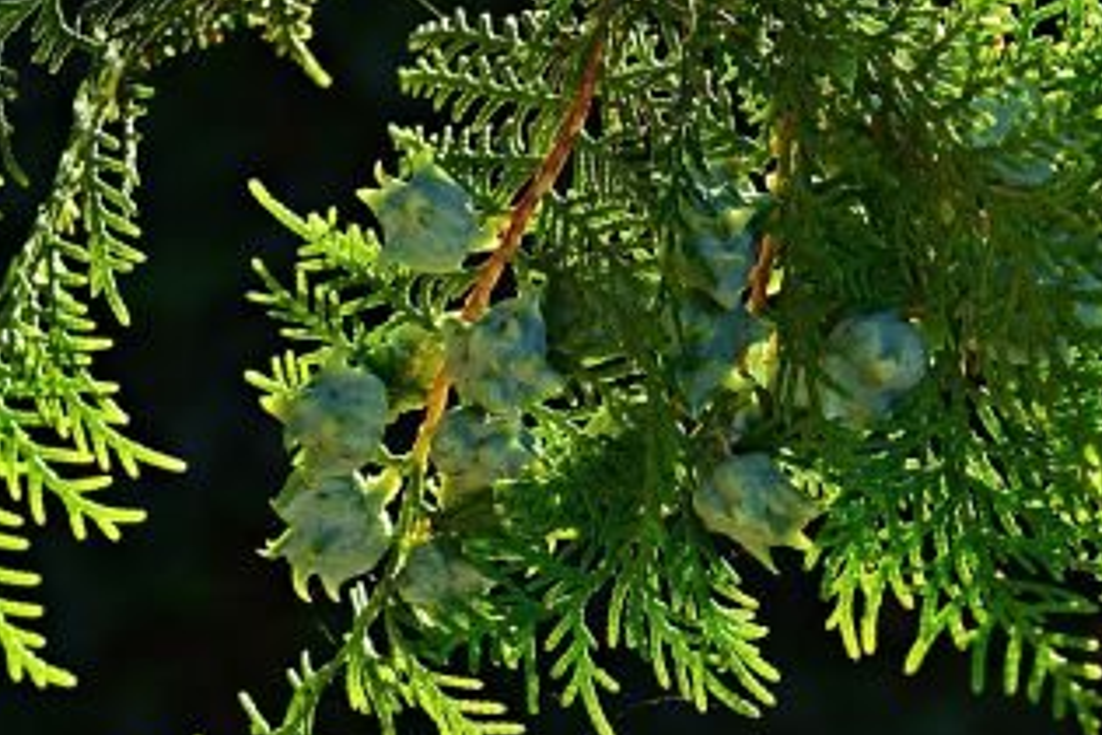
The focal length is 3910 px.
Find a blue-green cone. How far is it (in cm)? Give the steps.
Pixel: (428, 222)
Endpoints: (369, 190), (477, 250)
Size in the image = √((477 - 369)² + (250 - 190)²) = 124 px
Physical size ≈ 1.7 cm
Distance = focal length · physical size / size in the image = 3910 · 1.7 / 124 = 53.6 cm
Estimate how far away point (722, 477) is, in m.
0.535
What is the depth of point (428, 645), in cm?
55.9
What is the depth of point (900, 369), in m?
0.530
